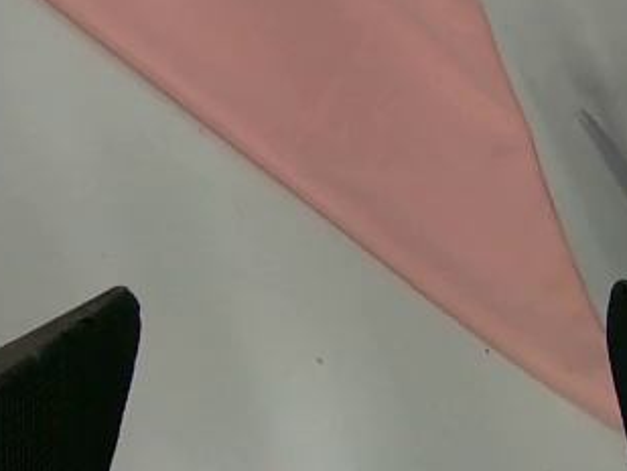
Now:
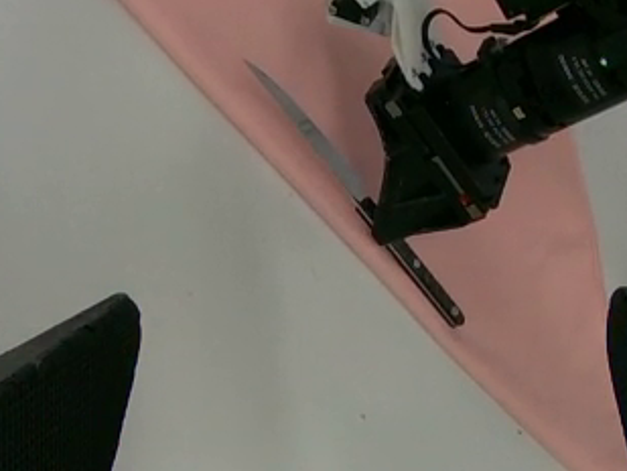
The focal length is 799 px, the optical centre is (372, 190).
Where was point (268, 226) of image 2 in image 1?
[182, 168]
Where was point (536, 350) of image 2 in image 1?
[491, 262]
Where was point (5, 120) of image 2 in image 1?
out of view
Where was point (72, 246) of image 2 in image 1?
out of view
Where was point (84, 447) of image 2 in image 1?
on the gripper
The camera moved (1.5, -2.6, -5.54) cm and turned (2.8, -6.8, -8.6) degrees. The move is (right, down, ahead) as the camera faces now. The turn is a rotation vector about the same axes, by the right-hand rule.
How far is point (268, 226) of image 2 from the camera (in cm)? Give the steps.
Match in image 1: (182, 168)
Lens distortion: small
Corrected for the turn = (182, 168) rotated by (-2.8, 6.8, 8.6) degrees = (282, 186)
Parallax in y = 186 - 226 = -40 px
Pixels from centre = 186 - 190 = -4 px
Depth = (focal length · move down - pixels from centre · move ahead) / parallax = (799 · (-2.6) - (-4) · (-5.54)) / (-40) = (-2077.4 - 22.16) / (-40) = -2099.56 / (-40) = 52.5 cm
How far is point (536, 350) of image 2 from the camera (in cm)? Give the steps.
Match in image 1: (491, 262)
Lens distortion: small
Corrected for the turn = (491, 262) rotated by (-2.8, 6.8, 8.6) degrees = (575, 329)
Parallax in x = 575 - 536 = 39 px
Pixels from centre = 575 - 372 = 203 px
Depth = (focal length · move right - pixels from centre · move ahead) / parallax = (799 · 1.5 - 203 · (-5.54)) / 39 = (1198.5 - (-1124.62)) / 39 = 2323.12 / 39 = 59.6 cm
